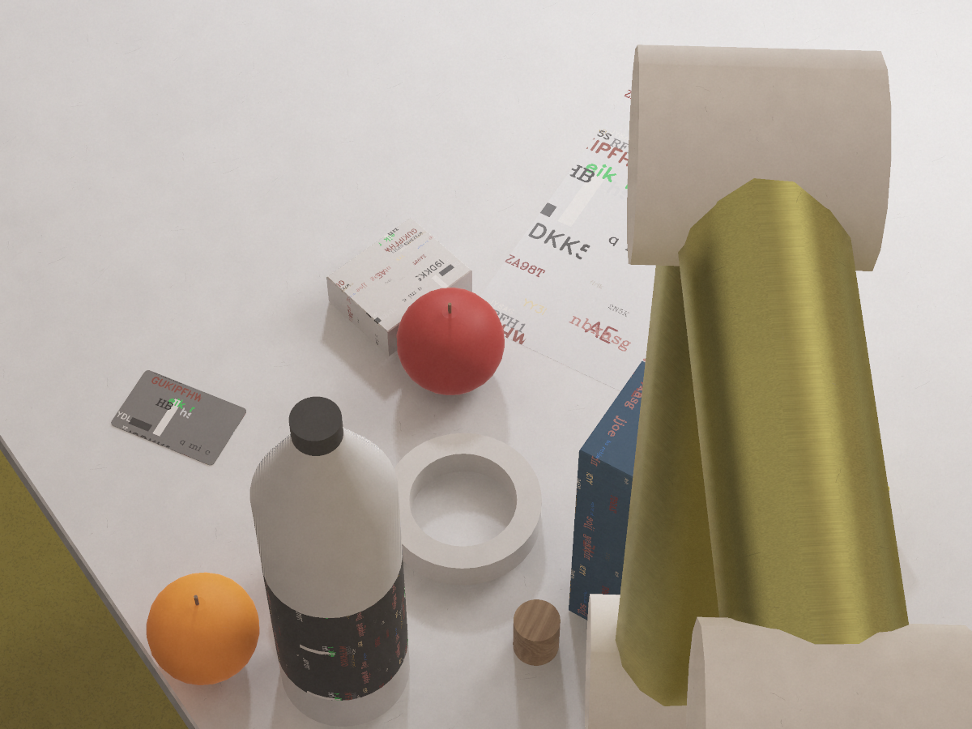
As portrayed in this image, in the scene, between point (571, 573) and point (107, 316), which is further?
point (107, 316)

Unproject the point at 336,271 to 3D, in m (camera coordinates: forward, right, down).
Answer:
(1.618, -0.112, -0.070)

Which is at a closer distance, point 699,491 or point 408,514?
point 699,491

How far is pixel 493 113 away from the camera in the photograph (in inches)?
68.88

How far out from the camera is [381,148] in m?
1.73

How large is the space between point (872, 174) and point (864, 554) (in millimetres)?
151

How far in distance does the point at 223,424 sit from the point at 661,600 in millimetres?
550

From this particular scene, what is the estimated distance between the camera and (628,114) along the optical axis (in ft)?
5.74

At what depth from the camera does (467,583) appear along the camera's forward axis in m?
1.50

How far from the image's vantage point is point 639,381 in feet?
4.43

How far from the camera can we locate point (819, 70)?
2.730 feet

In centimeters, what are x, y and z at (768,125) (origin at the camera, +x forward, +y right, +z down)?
(82.1, 10.8, -9.1)

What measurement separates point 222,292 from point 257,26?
278mm

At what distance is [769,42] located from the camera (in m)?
1.79

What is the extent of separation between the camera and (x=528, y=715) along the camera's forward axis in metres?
1.45

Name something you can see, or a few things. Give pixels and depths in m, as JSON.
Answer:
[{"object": "cylinder", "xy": [536, 632], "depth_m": 1.442}, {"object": "card", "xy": [179, 417], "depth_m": 1.582}]

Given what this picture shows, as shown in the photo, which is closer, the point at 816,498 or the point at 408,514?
the point at 816,498

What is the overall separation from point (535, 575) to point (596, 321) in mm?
224
